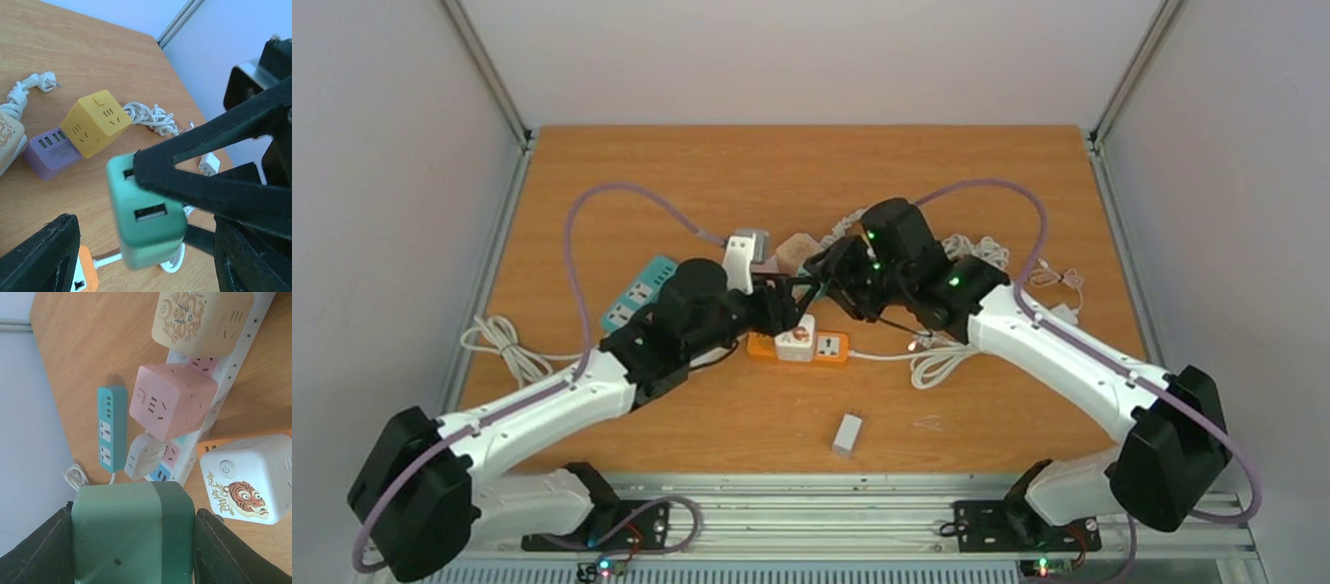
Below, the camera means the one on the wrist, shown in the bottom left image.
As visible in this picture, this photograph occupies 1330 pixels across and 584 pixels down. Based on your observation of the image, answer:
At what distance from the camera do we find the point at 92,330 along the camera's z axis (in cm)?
43.7

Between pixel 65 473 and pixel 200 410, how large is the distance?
45.9 cm

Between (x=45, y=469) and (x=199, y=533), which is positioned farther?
(x=45, y=469)

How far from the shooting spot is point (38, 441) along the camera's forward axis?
66.1 cm

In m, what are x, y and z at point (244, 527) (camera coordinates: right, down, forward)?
(0.119, 0.108, 0.294)

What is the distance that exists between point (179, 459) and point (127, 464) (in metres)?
0.067

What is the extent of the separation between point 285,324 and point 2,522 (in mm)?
671

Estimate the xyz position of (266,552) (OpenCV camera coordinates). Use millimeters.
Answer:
(138, 131, 280)

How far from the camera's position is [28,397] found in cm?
67.0

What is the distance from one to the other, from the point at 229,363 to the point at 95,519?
20.3 centimetres

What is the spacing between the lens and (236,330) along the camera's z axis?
204mm

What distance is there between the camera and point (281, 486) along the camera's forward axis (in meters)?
0.175

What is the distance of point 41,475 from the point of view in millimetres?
649

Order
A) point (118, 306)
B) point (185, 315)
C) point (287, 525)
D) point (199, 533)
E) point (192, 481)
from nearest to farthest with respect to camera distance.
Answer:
point (199, 533) < point (185, 315) < point (287, 525) < point (192, 481) < point (118, 306)

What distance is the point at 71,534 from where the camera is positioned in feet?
0.276

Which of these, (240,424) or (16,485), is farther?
(16,485)

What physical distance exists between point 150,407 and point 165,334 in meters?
0.068

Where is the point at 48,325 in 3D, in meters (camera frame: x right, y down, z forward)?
(-0.242, -0.278, 0.574)

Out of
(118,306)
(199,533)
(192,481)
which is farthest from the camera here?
(118,306)

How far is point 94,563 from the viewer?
86 millimetres

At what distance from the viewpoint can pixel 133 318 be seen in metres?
0.351

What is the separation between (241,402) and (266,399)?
0.025m
